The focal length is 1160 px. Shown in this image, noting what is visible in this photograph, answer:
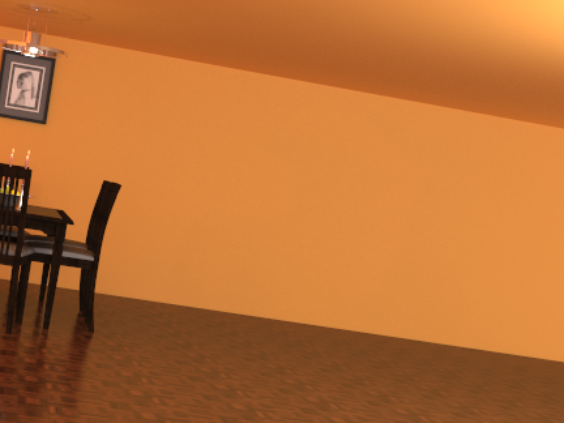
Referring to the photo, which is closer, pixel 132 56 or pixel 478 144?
pixel 132 56

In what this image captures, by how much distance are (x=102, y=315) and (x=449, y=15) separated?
2982mm

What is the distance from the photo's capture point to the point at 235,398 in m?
4.80

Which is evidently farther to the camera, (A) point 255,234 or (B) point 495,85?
(A) point 255,234

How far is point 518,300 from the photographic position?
8.81 metres

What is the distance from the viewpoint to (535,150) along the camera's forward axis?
28.8ft

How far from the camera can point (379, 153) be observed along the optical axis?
8.51 m

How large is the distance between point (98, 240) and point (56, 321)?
21.1 inches

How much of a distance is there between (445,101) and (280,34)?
2.28 m

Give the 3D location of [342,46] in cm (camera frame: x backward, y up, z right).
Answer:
(-631, 88, 32)

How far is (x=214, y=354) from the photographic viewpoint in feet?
19.8

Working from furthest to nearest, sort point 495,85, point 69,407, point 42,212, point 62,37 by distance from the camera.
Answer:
point 62,37 → point 495,85 → point 42,212 → point 69,407

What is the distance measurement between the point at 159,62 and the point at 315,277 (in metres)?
1.90

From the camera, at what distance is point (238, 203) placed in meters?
8.29

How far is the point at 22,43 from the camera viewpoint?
21.2 feet

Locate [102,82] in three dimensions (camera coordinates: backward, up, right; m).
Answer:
(-8.03, 0.89, -1.25)

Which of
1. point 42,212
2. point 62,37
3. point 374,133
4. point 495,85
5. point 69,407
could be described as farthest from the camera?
point 374,133

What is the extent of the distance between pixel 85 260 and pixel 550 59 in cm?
253

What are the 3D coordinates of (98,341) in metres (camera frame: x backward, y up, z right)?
(-5.76, -0.65, -0.92)

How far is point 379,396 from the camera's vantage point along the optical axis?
5.57m

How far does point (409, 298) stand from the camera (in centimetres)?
861

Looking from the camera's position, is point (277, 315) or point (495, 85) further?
point (277, 315)

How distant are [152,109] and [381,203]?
1807 millimetres
